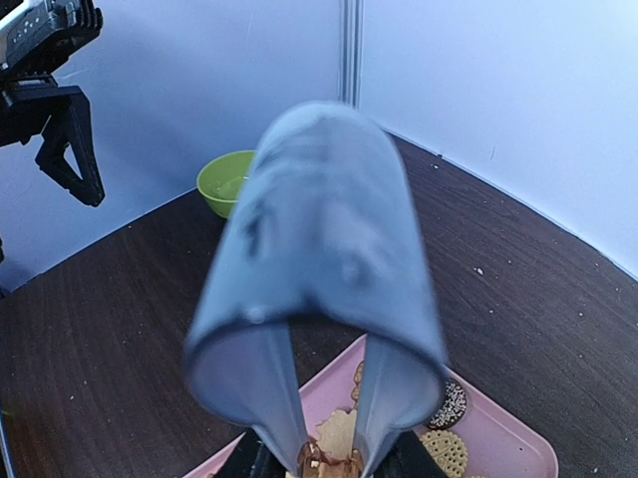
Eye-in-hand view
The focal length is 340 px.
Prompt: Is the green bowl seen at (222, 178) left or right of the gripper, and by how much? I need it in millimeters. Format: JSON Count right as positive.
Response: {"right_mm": -138}

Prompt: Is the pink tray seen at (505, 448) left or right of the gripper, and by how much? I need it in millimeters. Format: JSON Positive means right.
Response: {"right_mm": 148}

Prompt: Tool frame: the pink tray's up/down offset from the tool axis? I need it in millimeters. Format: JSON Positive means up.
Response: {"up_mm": -159}

